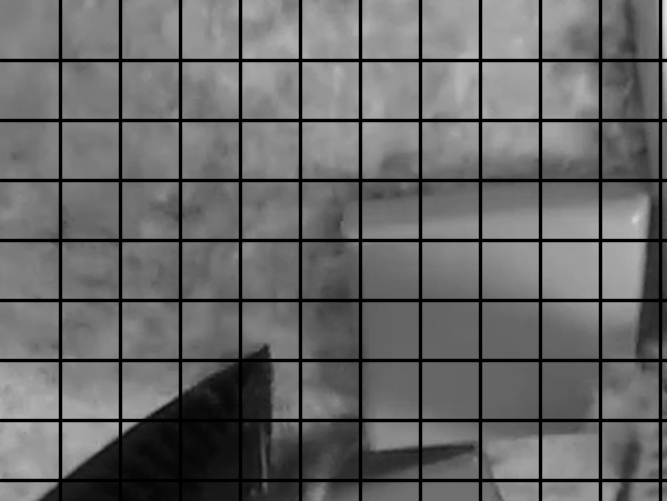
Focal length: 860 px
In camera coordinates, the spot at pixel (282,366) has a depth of 12.1 cm.
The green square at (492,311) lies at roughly 10.6 cm from the camera.
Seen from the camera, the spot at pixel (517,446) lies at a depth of 13.0 cm.
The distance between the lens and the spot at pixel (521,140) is 10.3 cm.
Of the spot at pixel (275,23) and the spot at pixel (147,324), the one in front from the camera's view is the spot at pixel (275,23).
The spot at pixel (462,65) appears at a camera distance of 9.8 cm.
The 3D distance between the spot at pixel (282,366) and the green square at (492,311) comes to 3.2 cm.
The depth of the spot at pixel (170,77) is 9.8 cm.
